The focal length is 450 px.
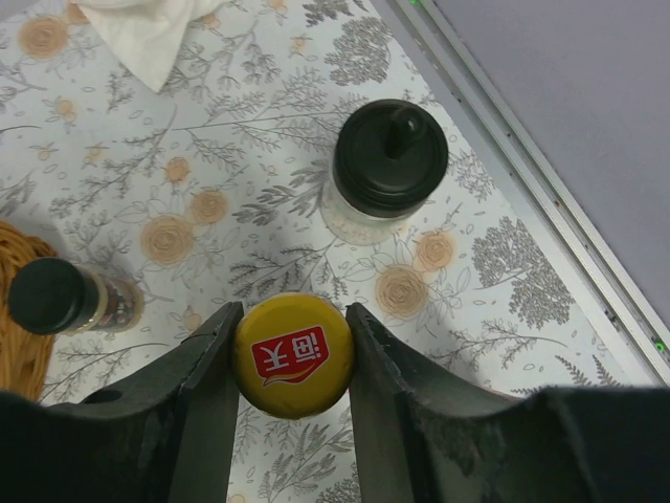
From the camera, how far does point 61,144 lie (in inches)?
13.41

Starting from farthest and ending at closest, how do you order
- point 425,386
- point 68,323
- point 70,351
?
point 70,351 → point 68,323 → point 425,386

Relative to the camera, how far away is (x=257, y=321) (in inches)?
4.62

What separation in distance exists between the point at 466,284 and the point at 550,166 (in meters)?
0.154

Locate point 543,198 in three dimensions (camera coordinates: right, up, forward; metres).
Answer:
(0.173, 0.044, 0.392)

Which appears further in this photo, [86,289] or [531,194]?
[531,194]

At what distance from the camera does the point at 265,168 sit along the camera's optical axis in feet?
1.161

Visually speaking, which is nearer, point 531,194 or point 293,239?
point 293,239

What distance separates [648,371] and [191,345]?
0.405 meters

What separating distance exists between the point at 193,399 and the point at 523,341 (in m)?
0.326

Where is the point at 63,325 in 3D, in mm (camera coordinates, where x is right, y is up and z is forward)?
(-141, -38, 222)

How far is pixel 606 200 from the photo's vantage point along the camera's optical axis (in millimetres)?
399

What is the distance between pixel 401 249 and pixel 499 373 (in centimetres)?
11.7

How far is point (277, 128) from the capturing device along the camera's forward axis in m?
0.360

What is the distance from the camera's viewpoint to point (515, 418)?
39mm

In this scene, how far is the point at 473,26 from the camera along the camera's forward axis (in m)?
0.416

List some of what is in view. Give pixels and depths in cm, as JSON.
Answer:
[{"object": "wider jar", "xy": [389, 157], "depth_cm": 24.4}, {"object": "sauce bottle", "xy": [292, 358], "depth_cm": 11.5}]

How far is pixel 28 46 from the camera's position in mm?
351
